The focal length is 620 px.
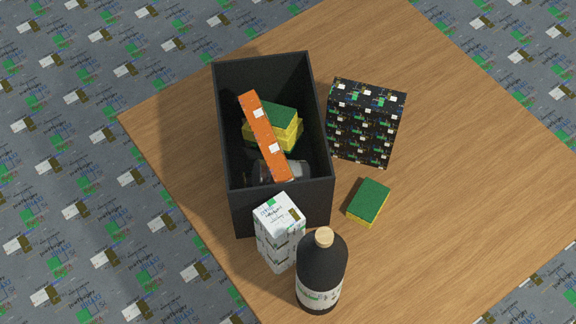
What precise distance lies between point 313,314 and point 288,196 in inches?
9.71

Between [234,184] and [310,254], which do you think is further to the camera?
[234,184]

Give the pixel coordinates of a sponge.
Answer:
(368, 202)

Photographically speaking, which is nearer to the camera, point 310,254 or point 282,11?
point 310,254

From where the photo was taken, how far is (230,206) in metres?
1.164

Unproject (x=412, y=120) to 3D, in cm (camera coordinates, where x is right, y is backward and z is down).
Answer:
(29.1, -144.8, -9.7)

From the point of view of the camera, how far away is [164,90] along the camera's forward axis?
1.492 metres

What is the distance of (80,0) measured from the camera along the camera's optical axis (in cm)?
257.8

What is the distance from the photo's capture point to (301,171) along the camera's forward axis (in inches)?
49.12

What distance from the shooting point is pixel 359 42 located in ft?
5.122

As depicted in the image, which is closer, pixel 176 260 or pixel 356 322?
pixel 356 322

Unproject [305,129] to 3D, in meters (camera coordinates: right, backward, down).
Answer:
(0.039, -1.434, -0.075)

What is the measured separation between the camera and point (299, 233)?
115.6cm

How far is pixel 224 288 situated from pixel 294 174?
85.7cm

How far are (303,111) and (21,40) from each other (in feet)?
5.072

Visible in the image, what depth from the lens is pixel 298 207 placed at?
1.215 m

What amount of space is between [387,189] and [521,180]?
0.310m

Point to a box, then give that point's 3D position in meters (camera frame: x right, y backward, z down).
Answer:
[278, 231], at (-0.017, -1.097, 0.124)

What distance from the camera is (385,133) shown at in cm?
125.8
